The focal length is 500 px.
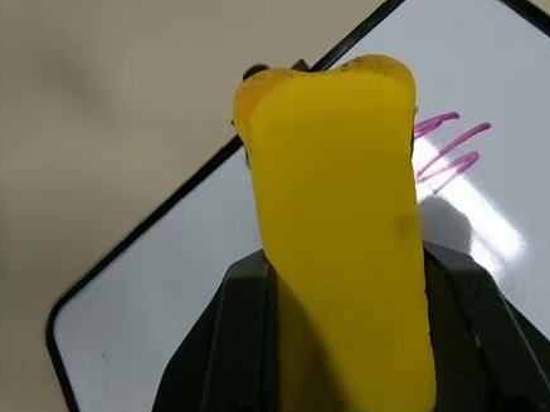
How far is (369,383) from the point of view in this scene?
0.08 meters

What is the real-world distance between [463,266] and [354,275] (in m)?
0.02

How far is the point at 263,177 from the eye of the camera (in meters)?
0.09

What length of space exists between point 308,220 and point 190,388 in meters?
0.03

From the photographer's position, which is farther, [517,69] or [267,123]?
[517,69]

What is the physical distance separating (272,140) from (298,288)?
26 millimetres

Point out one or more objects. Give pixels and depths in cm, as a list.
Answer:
- close-up eraser (341, 258): 8.3 cm
- drawings (448, 152): 14.2 cm

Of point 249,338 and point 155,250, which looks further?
point 155,250

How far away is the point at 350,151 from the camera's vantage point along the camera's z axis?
0.274 ft

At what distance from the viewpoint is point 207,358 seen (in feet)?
0.22

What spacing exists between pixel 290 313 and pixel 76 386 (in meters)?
0.13

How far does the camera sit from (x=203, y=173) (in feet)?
0.60

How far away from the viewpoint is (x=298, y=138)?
0.09m

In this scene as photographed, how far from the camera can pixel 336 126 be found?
0.08 m

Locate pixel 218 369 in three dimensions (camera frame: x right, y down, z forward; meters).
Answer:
(-0.007, 0.022, 0.065)

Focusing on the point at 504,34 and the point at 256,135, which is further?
the point at 504,34

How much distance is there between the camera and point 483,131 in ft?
0.46

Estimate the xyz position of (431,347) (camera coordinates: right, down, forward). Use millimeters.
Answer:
(26, 24, 82)
